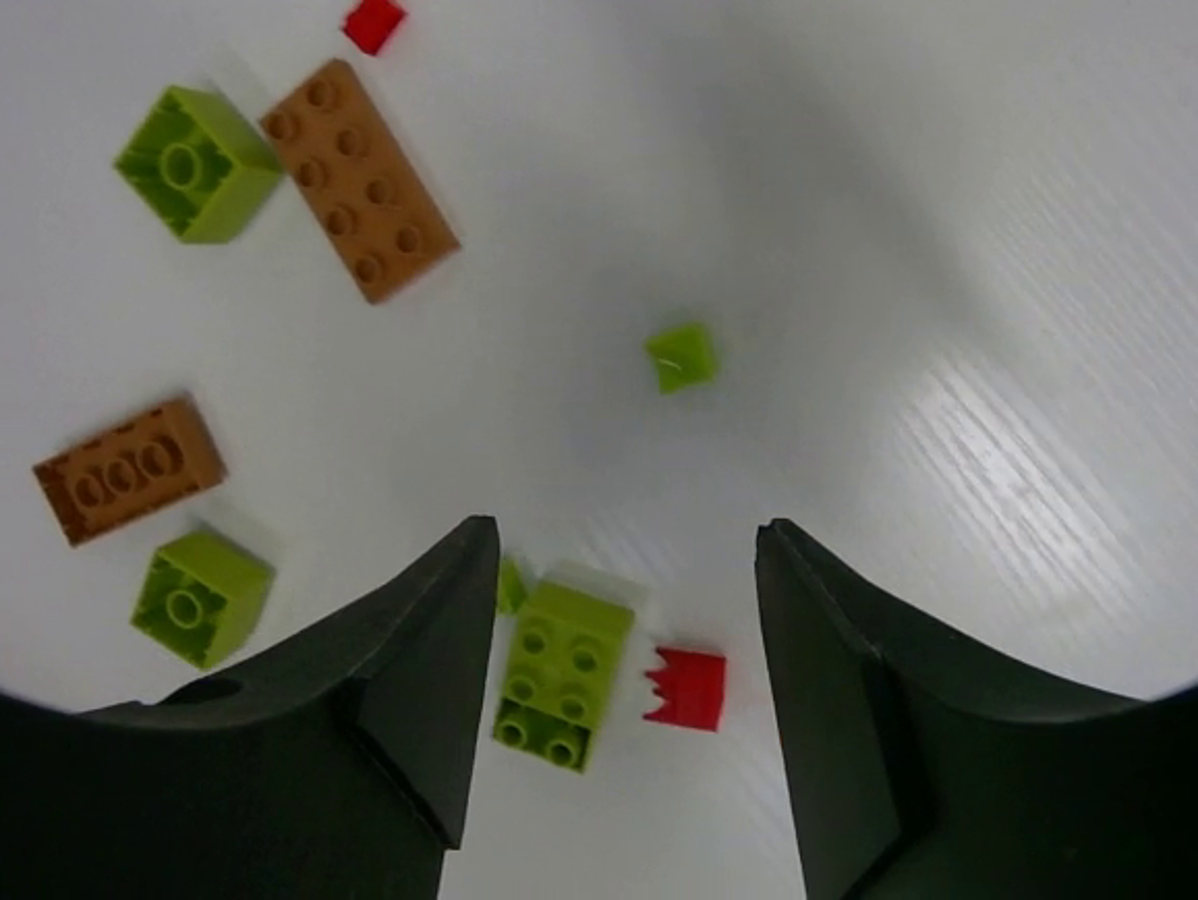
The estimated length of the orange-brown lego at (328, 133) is 0.063 m.
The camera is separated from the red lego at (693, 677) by 0.237 m.
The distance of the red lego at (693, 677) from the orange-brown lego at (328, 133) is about 0.188 m.
